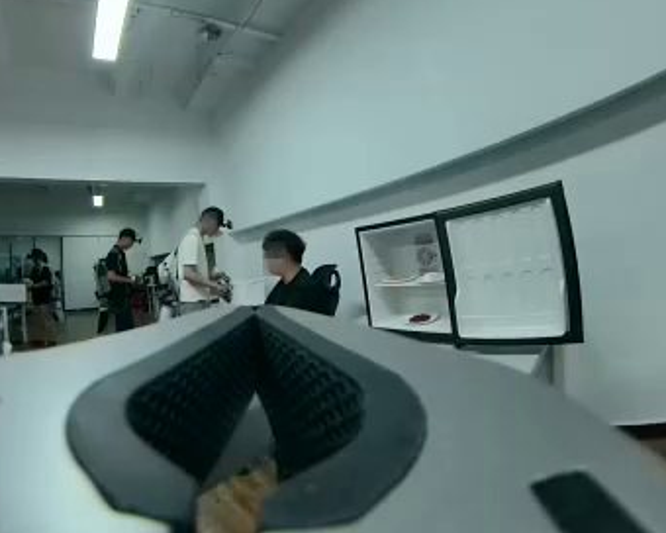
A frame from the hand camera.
Checking: how far is point (279, 49) from my camera right now (meters)?
2.14
distance camera point (42, 87)
Give it in meters.
1.82
I want to know how far point (490, 122) is from the camera. Give it in meters.
1.23
I'd like the distance from the camera to point (63, 396). Give it in meters.
0.05
Is point (179, 193) nearer than 9.3 metres to the camera or not?
yes
Quick one: depth of point (165, 51) (meters)?
2.04
